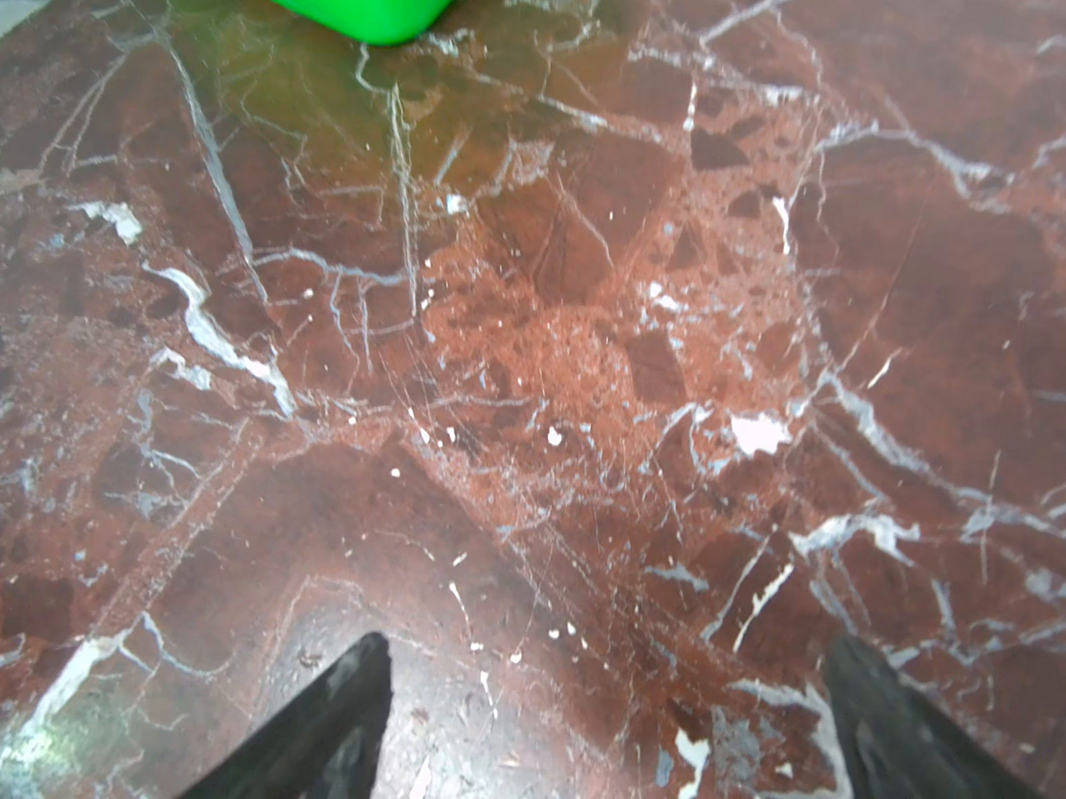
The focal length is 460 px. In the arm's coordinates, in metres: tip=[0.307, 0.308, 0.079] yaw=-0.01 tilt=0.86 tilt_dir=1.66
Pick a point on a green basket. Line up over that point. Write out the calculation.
Green basket: at (380, 10)
Going straight down, the gripper lands at: (620, 632)
Gap right in the image ≈ -0.120 m
Gap up in the image ≈ 0.281 m
Image right, in the arm's axes = (cos(yaw), sin(yaw)) = (cos(-0.01), sin(-0.01)) = (1.000, -0.010)
Image up, in the arm's axes = (-sin(yaw), cos(yaw)) = (0.010, 1.000)
Move = gap right × image right + gap up × image up = -0.120 × (1.000, -0.010) + 0.281 × (0.010, 1.000) = (-0.117, 0.282) m
New position = tip + move = (0.307, 0.308) + (-0.117, 0.282) = (0.190, 0.590) m
Distance to move = √((-0.117)² + 0.282²) = 0.305 m
Already lined up (within 0.02 m)? 0.305 ≥ 0.02, so no
